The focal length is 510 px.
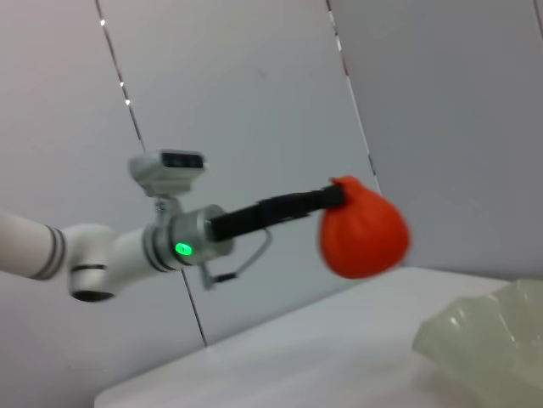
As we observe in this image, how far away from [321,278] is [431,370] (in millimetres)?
407

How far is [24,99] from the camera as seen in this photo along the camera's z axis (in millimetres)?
789

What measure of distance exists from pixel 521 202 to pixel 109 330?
640 millimetres

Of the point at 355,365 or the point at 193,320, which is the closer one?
the point at 355,365

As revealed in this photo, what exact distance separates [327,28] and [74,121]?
0.479m

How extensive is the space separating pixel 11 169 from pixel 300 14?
1.821ft

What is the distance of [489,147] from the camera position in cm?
71.7

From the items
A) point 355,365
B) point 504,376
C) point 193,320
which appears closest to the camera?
point 504,376

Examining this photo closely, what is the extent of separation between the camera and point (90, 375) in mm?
811

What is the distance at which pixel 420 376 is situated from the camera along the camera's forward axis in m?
0.540

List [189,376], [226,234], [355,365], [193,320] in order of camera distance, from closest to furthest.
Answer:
[226,234], [355,365], [189,376], [193,320]

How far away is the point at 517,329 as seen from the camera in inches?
20.54

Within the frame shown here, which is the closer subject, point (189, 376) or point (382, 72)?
point (189, 376)

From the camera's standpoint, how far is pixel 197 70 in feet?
2.881

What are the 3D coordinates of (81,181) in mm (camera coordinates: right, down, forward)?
(-308, -37, 814)

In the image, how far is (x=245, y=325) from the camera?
897 millimetres

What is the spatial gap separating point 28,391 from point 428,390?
600 millimetres

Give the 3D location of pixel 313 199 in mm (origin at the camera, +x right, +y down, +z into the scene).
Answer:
(35, -6, 488)

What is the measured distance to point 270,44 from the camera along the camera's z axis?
0.922m

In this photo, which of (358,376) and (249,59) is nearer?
(358,376)

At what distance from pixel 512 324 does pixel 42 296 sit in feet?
2.151

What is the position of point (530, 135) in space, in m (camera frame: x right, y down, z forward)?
(0.319, -0.087, 0.652)

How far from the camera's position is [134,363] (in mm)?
833
